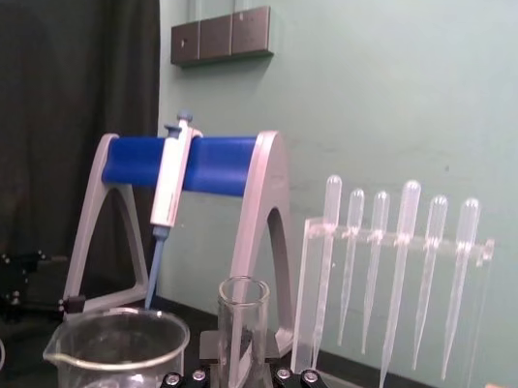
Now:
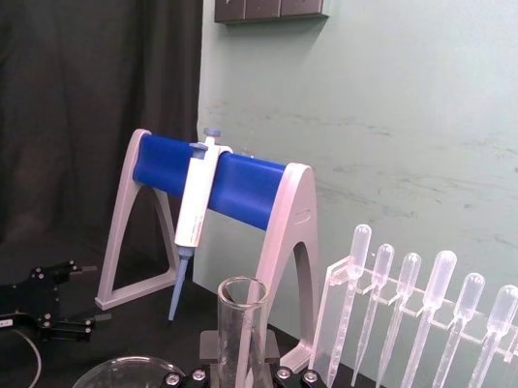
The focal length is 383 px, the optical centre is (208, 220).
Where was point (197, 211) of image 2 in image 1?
[173, 189]
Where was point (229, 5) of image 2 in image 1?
[184, 48]
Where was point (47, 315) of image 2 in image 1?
[16, 293]
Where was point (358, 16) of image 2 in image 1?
[299, 52]
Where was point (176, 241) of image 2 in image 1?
[153, 221]
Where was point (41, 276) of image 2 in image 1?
[7, 260]
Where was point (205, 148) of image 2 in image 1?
[179, 129]
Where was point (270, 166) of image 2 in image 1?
[242, 140]
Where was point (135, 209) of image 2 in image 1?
[94, 241]
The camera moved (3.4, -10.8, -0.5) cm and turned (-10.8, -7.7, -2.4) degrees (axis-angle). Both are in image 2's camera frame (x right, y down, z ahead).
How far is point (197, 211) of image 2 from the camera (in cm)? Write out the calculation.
In image 1: (173, 189)
Lens distortion: small
Without the rotation = (173, 189) rotated by (10.8, 7.7, 2.4) degrees = (227, 114)
Shift in y = 114 − 211 = -97 px
Pixels from centre = 114 − 220 = -106 px
Depth = (focal length × move down − pixels from centre × move ahead) ÷ shift = (383 × (-10.8) − (-106) × (-0.5)) ÷ (-97) = (-4136.4 − 53) ÷ (-97) = -4189.4 ÷ (-97) = 43.2 cm
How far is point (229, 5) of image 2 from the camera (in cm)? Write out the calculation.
In image 1: (184, 48)
Lens distortion: small
Without the rotation = (184, 48) rotated by (10.8, 7.7, 2.4) degrees = (246, -48)
Shift in y = -48 − 5 = -53 px
Pixels from centre = -48 − 220 = -268 px
Depth = (focal length × move down − pixels from centre × move ahead) ÷ shift = (383 × (-10.8) − (-268) × (-0.5)) ÷ (-53) = (-4136.4 − 134) ÷ (-53) = -4270.4 ÷ (-53) = 80.6 cm
